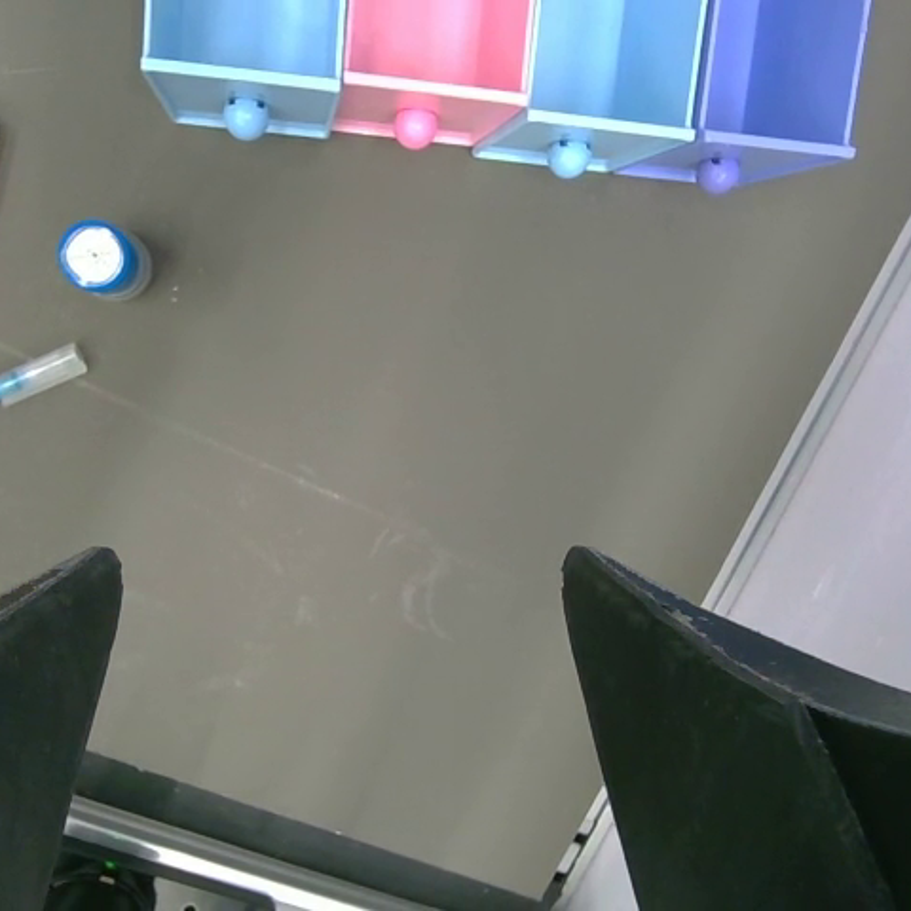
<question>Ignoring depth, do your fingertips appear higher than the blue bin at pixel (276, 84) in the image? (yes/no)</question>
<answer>No.</answer>
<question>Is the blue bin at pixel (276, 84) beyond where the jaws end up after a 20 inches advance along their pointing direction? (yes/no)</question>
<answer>No.</answer>
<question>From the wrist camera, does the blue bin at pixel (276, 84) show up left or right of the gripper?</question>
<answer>Left.</answer>
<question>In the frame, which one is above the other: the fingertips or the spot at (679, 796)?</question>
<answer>The fingertips.</answer>
